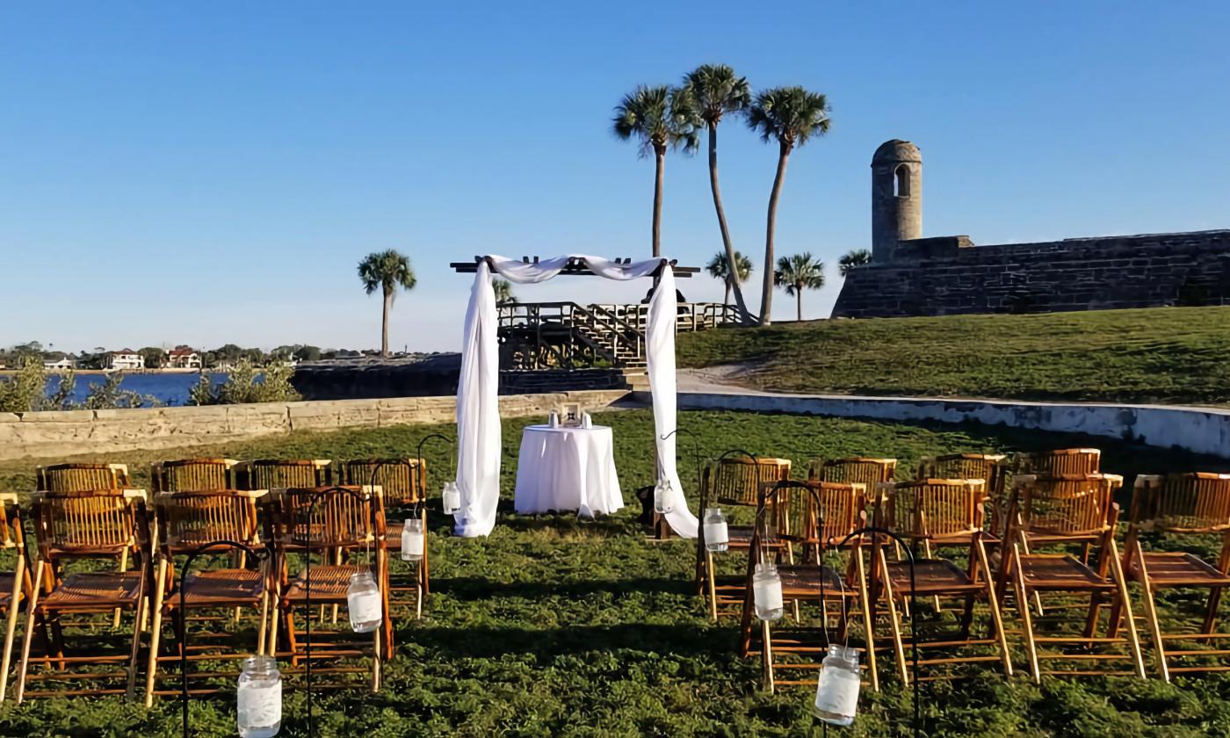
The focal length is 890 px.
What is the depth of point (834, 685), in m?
2.56
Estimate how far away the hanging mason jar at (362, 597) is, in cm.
338.9
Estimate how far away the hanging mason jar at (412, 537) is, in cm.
478.5
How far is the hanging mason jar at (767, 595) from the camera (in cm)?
345.7
